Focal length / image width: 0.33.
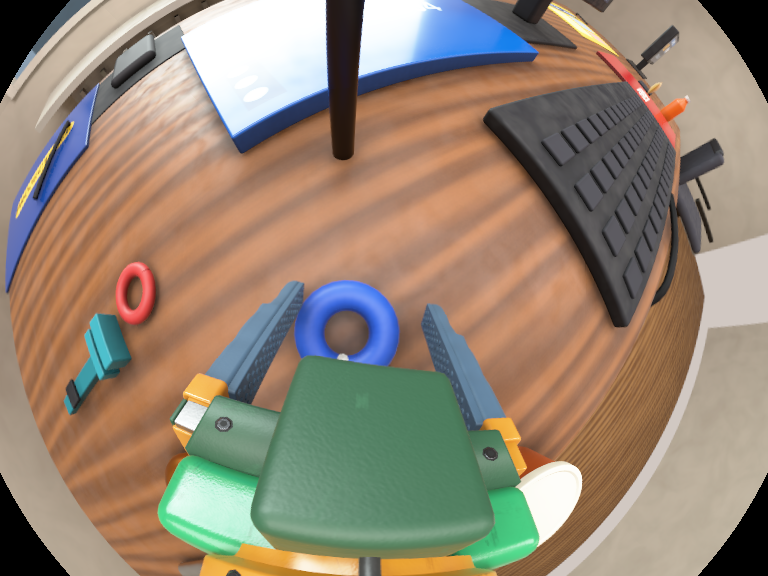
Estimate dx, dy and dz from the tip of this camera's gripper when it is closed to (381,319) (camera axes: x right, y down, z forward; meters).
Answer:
(0.011, 0.010, 0.004)

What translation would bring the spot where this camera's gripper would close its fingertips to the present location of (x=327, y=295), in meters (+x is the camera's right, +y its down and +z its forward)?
(-0.025, -0.006, 0.002)

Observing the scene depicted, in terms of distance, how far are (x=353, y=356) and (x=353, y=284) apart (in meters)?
0.050

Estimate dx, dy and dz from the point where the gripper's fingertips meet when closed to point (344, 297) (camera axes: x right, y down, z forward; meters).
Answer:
(-0.014, -0.004, 0.003)

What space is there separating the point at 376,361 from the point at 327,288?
6.0cm

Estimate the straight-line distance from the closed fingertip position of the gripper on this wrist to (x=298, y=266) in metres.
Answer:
0.064

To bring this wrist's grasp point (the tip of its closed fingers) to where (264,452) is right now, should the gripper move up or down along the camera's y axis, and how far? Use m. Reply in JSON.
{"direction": "down", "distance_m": 0.025}

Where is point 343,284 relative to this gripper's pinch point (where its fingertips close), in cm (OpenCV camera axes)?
(-1.5, -1.3, 0.7)

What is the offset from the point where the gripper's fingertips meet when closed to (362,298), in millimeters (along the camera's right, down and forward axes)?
(-2, -4, 5)

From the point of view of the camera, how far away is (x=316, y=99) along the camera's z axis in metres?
0.192

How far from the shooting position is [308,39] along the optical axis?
0.647 ft

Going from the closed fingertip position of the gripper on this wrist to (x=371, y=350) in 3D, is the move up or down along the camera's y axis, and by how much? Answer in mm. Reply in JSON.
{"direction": "down", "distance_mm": 32}

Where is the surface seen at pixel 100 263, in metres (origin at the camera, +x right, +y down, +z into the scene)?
(-0.320, -0.028, 0.160)

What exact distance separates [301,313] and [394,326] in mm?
64

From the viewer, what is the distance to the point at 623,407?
3.450 feet

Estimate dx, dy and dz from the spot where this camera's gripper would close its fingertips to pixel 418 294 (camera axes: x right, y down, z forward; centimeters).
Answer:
(4.0, -0.6, 3.2)

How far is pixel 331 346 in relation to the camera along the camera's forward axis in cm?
18.6

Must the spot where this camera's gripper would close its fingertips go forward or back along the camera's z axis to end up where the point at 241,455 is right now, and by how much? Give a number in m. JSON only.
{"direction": "back", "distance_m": 0.127}

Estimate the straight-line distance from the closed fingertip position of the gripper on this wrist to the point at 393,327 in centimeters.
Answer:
2.6

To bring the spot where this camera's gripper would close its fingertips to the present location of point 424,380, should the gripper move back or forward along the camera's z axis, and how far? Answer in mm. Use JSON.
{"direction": "back", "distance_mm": 121}
